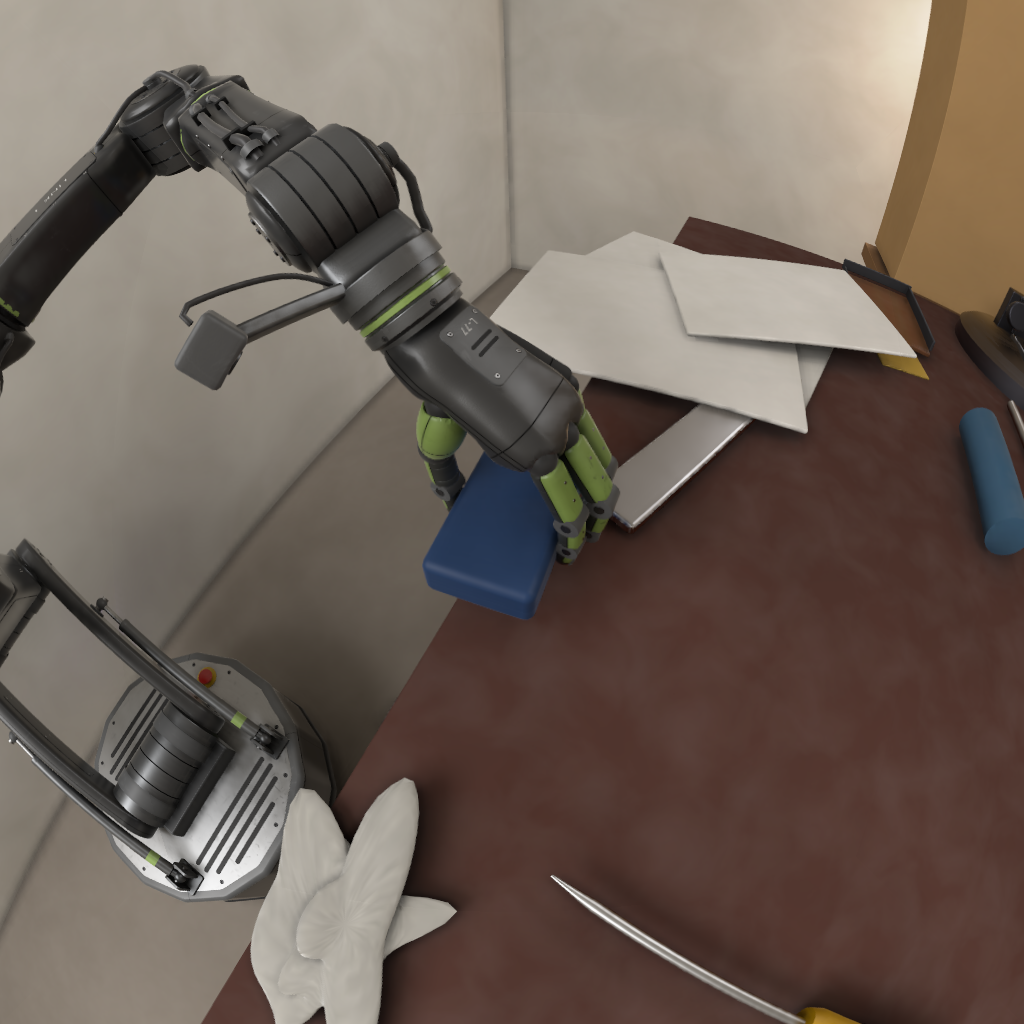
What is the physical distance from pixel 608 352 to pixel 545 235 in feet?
6.575

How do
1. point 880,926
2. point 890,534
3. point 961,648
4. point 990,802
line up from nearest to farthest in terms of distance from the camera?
point 880,926 < point 990,802 < point 961,648 < point 890,534

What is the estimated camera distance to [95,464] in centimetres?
83.9

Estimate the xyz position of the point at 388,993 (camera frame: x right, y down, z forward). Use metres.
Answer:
(-0.071, 0.275, 0.192)

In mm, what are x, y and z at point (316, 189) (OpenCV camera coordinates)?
(-88, -146, 187)

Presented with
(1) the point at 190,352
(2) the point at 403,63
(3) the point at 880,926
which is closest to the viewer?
(1) the point at 190,352

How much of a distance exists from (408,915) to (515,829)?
0.269 ft

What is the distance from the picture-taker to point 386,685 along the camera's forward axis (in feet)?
3.650

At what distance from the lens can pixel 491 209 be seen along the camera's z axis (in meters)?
1.978

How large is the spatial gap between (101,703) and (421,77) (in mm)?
2096

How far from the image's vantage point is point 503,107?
1.697m

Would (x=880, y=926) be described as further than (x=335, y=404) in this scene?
No

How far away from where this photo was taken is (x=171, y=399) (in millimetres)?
985

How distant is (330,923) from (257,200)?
1.227ft

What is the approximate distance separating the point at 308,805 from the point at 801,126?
7.338 ft

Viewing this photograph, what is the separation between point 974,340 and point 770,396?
1.767 ft

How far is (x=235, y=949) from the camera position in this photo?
0.697 metres

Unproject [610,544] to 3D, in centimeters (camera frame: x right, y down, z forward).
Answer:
(7.5, 2.5, 38.1)

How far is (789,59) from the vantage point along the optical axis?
43.23 inches

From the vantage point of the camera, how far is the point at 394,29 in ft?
3.319

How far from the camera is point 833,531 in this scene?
0.381 meters

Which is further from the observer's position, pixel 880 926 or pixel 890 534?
pixel 890 534
